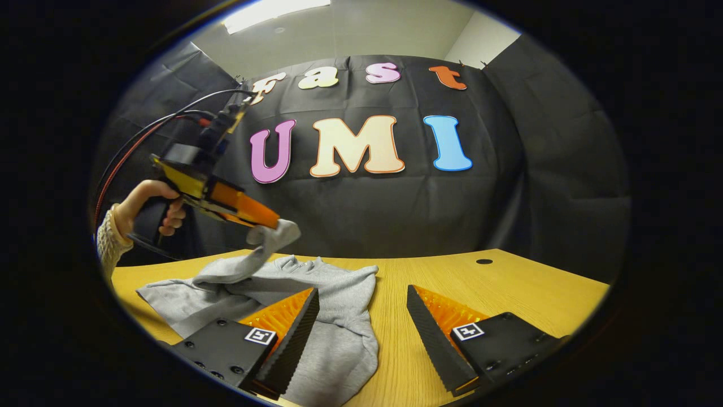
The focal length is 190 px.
Operator: 30 cm — is the point at x=447, y=120 closer than that to the camera?
Robot: No
Operator: 41 cm — is the garment @ x=339, y=316 closer than that to the camera?
Robot: Yes
Operator: 100 cm — is the point at x=506, y=178 closer than that to the camera?
Robot: Yes
Operator: 30 cm — is the point at x=395, y=242 closer than that to the camera?
Robot: No
Operator: 39 cm — is the point at x=490, y=161 closer than that to the camera?
Robot: No
Operator: 36 cm — is the point at x=316, y=183 closer than that to the camera?
Robot: No
